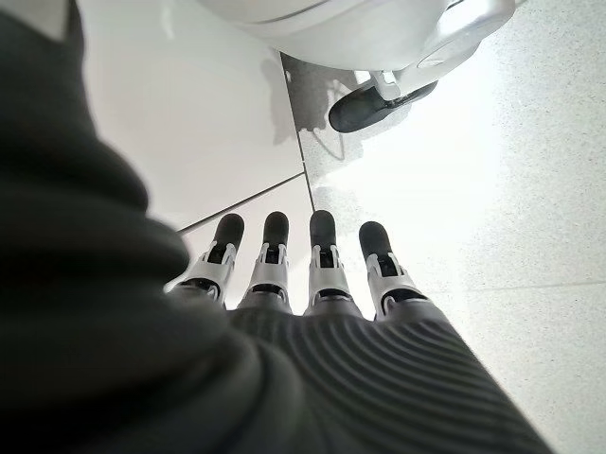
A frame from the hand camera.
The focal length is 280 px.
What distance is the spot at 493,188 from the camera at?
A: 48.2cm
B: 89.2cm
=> A
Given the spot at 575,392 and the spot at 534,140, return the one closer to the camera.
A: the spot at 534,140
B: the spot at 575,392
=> A
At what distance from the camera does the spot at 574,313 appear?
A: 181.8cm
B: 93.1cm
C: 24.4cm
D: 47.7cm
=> D
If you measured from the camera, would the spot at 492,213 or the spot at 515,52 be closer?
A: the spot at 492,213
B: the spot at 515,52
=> B
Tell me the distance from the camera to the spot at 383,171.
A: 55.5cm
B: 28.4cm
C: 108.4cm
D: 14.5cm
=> A
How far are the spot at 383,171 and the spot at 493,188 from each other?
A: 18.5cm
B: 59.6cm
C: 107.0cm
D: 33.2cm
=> A
